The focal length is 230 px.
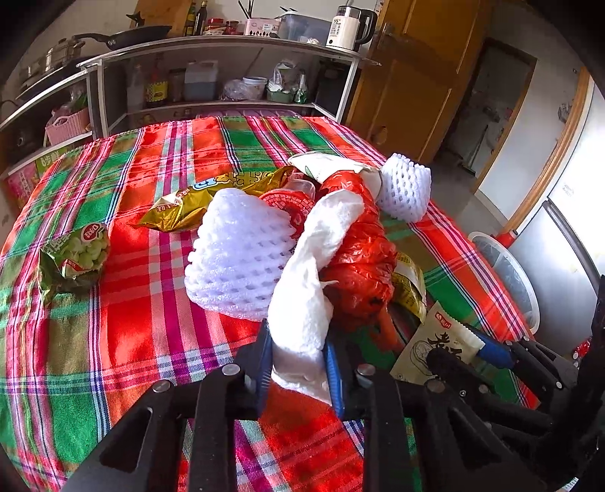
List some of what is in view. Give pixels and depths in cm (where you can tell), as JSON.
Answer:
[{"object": "green snack bag", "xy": [76, 254]}, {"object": "gold wrapper", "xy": [212, 193]}, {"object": "plaid tablecloth", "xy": [125, 333], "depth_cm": 10.5}, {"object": "red plastic bag", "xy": [359, 265], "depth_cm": 11.4}, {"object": "white tissue", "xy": [303, 303], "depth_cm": 9.5}, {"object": "white foam net", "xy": [238, 257]}]

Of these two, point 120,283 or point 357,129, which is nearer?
point 120,283

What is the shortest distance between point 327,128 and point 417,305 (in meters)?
0.369

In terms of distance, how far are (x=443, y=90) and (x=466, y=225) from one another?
99.7cm

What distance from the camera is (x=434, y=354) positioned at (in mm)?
128

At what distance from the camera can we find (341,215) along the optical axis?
0.347 ft

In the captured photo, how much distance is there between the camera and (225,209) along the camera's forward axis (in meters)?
0.108

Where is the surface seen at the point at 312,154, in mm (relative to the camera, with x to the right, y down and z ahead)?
(13, -114, 225)

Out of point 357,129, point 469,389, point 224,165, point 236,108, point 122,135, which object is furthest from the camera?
point 357,129

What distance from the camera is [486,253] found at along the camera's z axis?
0.404m

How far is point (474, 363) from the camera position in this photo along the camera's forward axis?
5.38 inches

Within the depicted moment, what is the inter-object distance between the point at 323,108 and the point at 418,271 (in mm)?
1148

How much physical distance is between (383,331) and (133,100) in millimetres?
1266

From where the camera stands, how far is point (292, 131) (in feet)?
1.127

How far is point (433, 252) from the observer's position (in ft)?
0.696

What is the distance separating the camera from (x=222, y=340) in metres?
0.120

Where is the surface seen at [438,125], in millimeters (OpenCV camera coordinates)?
(916, -917, 1136)

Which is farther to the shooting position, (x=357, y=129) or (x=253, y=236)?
(x=357, y=129)
